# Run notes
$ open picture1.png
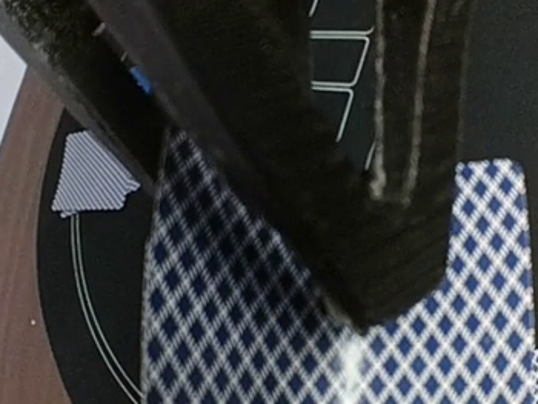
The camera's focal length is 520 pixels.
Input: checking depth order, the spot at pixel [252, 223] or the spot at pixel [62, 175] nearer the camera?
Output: Between the spot at pixel [252, 223] and the spot at pixel [62, 175], the one more in the foreground is the spot at pixel [252, 223].
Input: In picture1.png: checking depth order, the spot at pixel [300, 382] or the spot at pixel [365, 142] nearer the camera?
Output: When the spot at pixel [300, 382] and the spot at pixel [365, 142] are compared by distance to the camera, the closer is the spot at pixel [300, 382].
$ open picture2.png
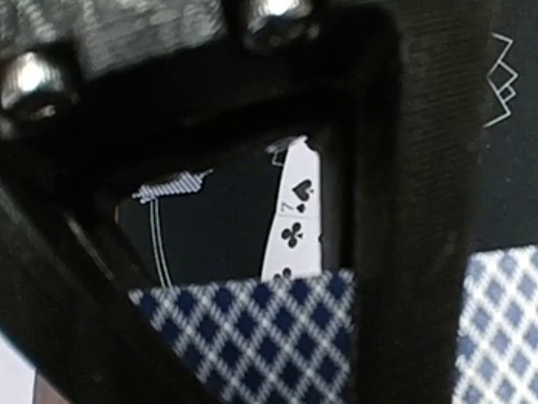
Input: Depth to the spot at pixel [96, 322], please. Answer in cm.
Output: The distance between the lens and the spot at pixel [96, 322] is 4.1 cm.
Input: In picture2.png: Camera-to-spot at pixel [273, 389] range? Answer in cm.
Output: The spot at pixel [273, 389] has a depth from the camera of 5.3 cm.
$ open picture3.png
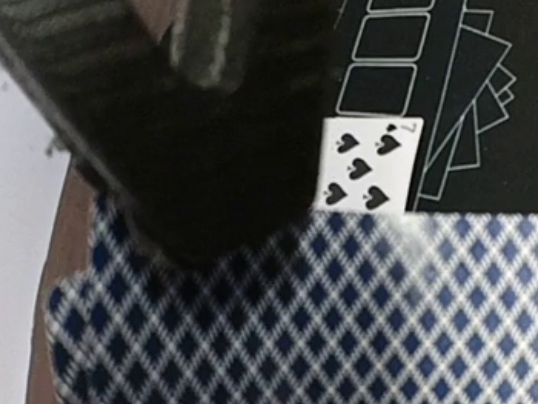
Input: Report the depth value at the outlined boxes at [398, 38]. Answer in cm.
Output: Judging by eye, the outlined boxes at [398, 38] are 28.6 cm from the camera.
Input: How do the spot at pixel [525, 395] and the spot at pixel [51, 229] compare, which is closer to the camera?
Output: Between the spot at pixel [525, 395] and the spot at pixel [51, 229], the one that comes first in depth is the spot at pixel [525, 395].
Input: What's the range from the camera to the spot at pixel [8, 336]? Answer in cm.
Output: The spot at pixel [8, 336] lies at roughly 46.4 cm from the camera.
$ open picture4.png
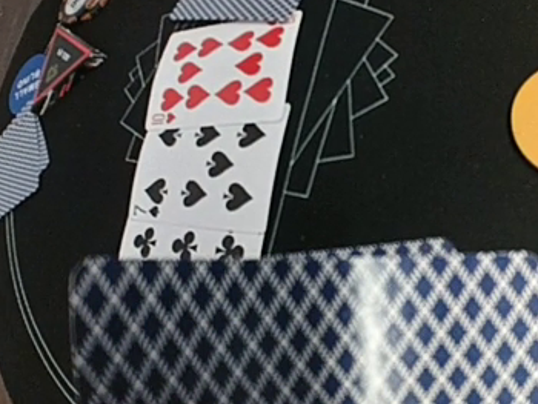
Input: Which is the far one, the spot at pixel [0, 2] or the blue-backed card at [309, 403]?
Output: Of the spot at pixel [0, 2] and the blue-backed card at [309, 403], the more distant from the viewpoint is the spot at pixel [0, 2].
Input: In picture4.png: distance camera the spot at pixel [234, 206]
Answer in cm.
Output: The depth at the spot at pixel [234, 206] is 23.4 cm.
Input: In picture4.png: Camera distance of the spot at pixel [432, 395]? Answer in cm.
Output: Looking through the camera, the spot at pixel [432, 395] is about 5.4 cm away.
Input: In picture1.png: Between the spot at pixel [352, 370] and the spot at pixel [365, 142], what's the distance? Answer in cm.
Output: Between the spot at pixel [352, 370] and the spot at pixel [365, 142], the distance is 20.9 cm.
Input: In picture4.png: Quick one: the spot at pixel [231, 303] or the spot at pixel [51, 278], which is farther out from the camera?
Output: In terms of distance to the camera, between the spot at pixel [51, 278] and the spot at pixel [231, 303] the larger belongs to the spot at pixel [51, 278].
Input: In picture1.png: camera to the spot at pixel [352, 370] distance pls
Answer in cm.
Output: The spot at pixel [352, 370] sits 6.7 cm from the camera.
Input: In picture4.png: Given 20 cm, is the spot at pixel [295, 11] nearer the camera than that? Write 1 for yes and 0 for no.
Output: 0
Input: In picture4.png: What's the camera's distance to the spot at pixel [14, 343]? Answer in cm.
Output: Along the camera's viewing axis, the spot at pixel [14, 343] is 29.9 cm out.
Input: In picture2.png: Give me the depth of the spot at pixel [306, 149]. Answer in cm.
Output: The spot at pixel [306, 149] lies at roughly 30.5 cm from the camera.
